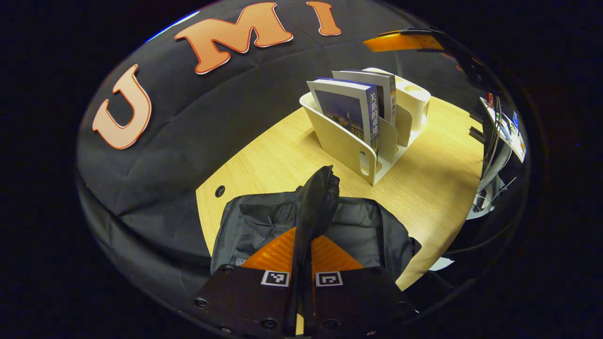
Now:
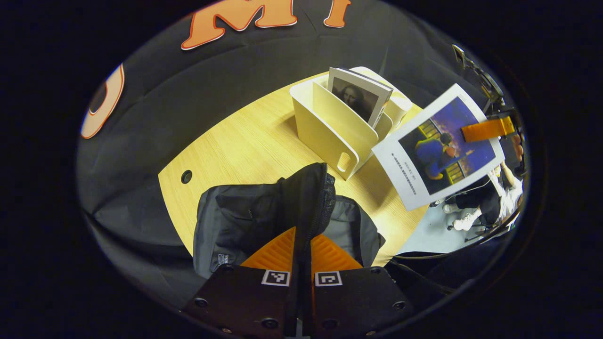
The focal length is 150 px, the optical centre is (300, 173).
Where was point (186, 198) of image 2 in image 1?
[217, 210]
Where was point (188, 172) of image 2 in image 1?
[222, 187]
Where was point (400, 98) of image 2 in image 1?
[416, 91]
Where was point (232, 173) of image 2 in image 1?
[260, 186]
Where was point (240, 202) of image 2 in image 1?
[261, 210]
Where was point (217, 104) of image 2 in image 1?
[245, 125]
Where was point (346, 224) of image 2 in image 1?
[372, 229]
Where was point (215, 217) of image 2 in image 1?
[238, 224]
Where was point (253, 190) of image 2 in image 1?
[274, 199]
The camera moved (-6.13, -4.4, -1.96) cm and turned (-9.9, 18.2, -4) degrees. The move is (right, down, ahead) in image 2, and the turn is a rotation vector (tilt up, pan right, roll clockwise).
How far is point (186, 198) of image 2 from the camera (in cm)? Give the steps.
In image 1: (217, 210)
Lens distortion: too large to triangulate
Depth ~ 39.6 cm
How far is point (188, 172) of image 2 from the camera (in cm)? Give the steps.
In image 1: (222, 187)
Lens distortion: too large to triangulate
Depth ~ 43.9 cm
